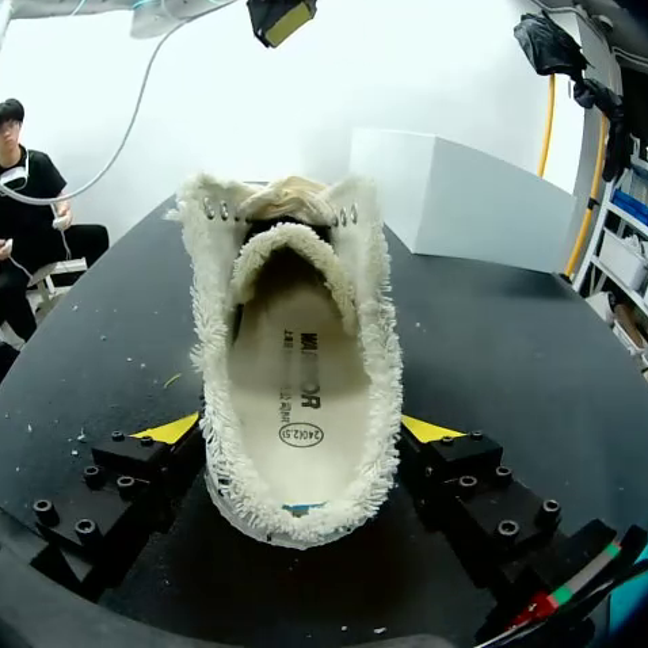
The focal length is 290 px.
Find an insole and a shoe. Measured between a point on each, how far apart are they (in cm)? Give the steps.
Insole: pixel (308, 397), depth ≈ 11.8 cm
Shoe: pixel (293, 454), depth ≈ 9.6 cm
Offset in the image plane ≈ 1.7 cm
Depth offset = 11.8 − 9.6 = 2.2 cm
Straight-line distance = √(offset in the image plane² + depth offset²) = √(1.7² + 2.2²) = 2.8 cm
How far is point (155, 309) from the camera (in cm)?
19.9
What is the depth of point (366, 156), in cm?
44.4
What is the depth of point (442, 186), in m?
0.26
